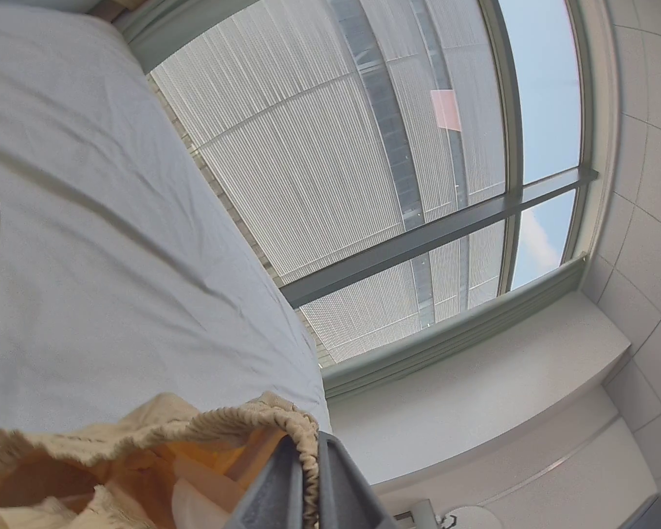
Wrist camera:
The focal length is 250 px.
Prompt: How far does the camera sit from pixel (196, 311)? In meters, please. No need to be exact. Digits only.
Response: 0.53

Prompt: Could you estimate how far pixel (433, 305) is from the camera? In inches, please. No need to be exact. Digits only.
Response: 69

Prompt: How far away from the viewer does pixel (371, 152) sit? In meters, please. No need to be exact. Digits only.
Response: 1.23

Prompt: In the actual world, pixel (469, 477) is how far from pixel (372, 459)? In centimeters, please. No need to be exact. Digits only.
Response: 111

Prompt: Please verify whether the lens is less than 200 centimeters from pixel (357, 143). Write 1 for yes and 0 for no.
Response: 1

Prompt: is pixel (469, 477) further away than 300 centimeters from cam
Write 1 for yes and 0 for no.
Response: 0

